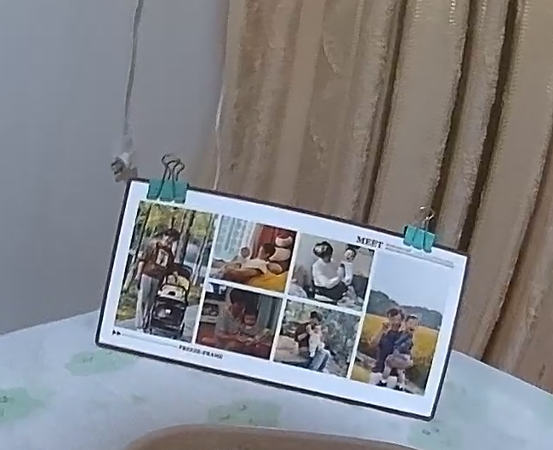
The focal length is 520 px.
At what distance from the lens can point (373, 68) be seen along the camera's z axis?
0.941 meters

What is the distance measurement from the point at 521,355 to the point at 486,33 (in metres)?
0.563

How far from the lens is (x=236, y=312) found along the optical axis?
0.414 m

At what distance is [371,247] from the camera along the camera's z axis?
0.425 metres

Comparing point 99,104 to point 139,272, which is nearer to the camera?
point 139,272

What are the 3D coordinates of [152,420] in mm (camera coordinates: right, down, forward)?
(-80, 127, 318)

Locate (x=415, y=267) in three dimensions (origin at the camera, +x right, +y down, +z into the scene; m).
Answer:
(0.115, 0.031, 0.424)

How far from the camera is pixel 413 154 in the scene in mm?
929

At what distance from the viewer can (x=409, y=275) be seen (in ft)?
1.386

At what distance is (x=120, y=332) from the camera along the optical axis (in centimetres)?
40.8

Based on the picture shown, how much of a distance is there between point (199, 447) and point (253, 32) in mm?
1073

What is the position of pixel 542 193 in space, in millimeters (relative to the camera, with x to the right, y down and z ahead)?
(449, -77, 808)

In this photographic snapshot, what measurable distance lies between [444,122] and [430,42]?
0.151 metres

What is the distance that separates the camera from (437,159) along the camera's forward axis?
912 mm

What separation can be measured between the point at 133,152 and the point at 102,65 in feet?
0.665

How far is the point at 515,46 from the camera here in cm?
83.0

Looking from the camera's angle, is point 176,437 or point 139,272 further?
point 139,272

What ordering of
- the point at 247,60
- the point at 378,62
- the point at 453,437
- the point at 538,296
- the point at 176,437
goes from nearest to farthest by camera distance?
the point at 176,437 → the point at 453,437 → the point at 538,296 → the point at 378,62 → the point at 247,60

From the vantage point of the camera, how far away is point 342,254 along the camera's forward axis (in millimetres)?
423

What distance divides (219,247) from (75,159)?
61.8cm

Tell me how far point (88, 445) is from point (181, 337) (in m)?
0.144

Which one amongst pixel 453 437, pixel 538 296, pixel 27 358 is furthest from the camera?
pixel 538 296

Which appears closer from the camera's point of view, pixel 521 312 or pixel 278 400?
pixel 278 400
